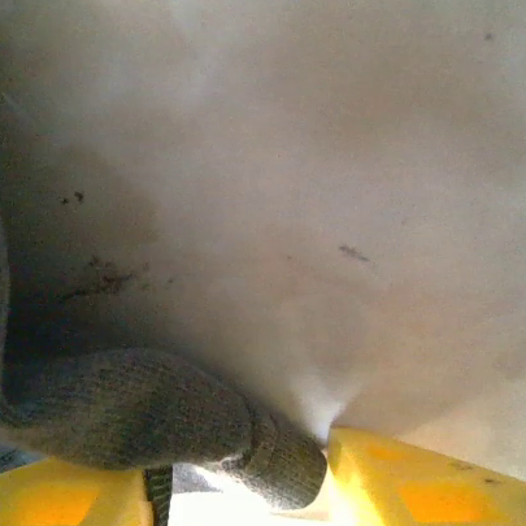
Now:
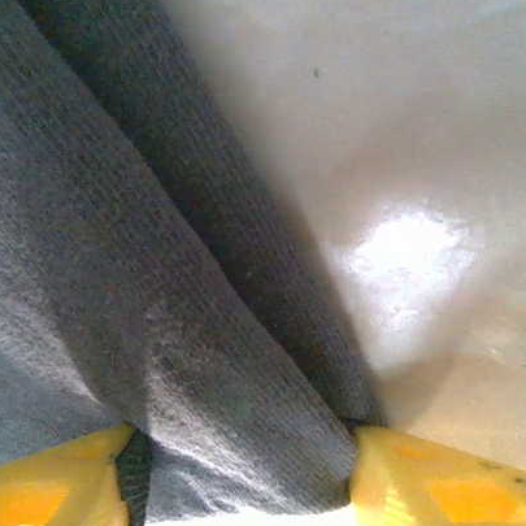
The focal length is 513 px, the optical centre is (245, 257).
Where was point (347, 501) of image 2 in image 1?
moved
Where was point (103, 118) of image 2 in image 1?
moved
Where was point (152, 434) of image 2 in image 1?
moved
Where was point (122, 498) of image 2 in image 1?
on the gripper
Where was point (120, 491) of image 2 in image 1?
on the gripper
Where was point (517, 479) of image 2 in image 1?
on the gripper
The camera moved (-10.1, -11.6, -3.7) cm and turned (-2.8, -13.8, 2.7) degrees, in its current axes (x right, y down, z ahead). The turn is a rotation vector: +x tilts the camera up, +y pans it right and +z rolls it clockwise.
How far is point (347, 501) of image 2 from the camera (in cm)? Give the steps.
Same point in image 1: it moved, so can't triangulate
Depth by eye ~ 9.1 cm
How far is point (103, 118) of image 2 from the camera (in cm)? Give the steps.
Same point in image 1: it moved, so can't triangulate
Depth by eye ~ 6.6 cm
